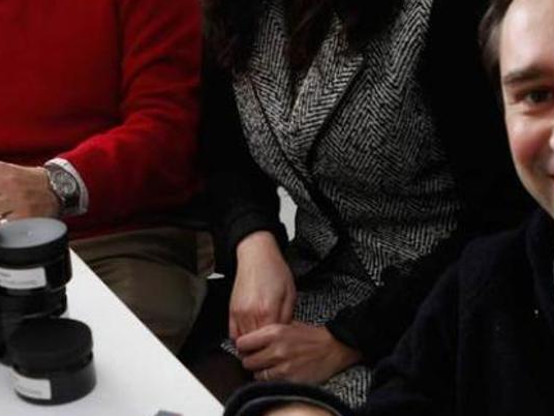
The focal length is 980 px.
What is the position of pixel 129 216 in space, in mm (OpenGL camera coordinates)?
(-235, -14, -1546)

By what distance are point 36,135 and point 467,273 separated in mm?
874

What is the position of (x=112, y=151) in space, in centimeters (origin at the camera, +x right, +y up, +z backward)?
(-24, 8, -142)

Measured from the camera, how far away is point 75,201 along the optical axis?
1.36 m

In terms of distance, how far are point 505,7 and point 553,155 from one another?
6.0 inches

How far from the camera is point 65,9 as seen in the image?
5.07 ft

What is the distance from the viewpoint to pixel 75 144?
5.22 feet

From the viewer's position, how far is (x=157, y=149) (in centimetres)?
147

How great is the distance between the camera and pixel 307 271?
4.63 feet

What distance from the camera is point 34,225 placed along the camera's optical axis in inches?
36.5

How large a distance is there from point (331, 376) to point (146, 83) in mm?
546

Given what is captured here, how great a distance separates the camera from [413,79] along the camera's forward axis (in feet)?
4.08

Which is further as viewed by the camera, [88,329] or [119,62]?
[119,62]

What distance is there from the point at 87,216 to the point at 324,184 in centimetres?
39

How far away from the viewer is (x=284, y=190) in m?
1.48

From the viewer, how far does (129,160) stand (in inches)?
56.4

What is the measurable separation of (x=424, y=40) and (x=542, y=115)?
395mm

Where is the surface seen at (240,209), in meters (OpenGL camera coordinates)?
(-0.05, 0.00, -1.44)

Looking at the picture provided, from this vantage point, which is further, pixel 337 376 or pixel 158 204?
pixel 158 204

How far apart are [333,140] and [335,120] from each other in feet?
0.09

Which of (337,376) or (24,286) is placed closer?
(24,286)

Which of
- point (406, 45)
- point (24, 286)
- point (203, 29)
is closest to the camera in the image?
point (24, 286)

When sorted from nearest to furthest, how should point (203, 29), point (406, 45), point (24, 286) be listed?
point (24, 286) < point (406, 45) < point (203, 29)
